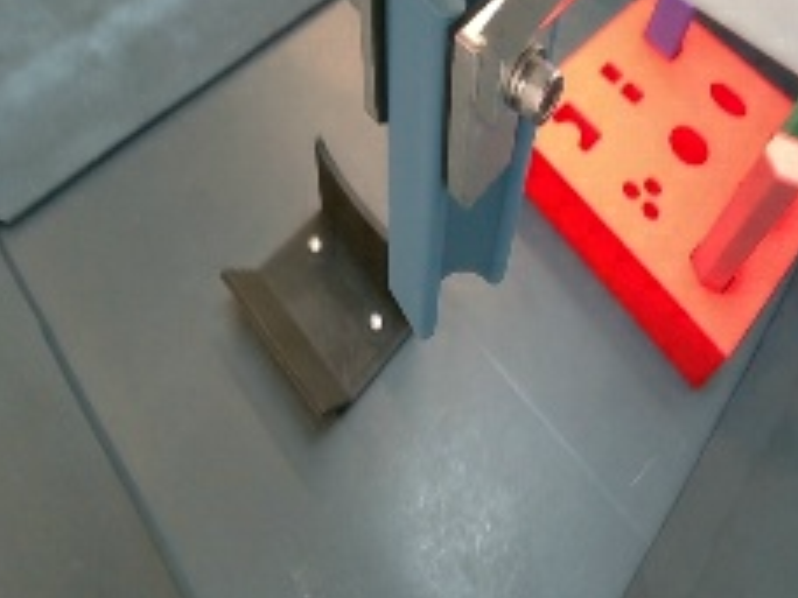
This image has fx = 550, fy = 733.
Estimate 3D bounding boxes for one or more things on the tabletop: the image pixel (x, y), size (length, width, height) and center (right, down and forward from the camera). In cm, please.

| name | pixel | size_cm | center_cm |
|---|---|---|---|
| black plastic bracket | [323, 309] | [11.9, 10.7, 5.1] | [-6.0, -1.6, 43.3] |

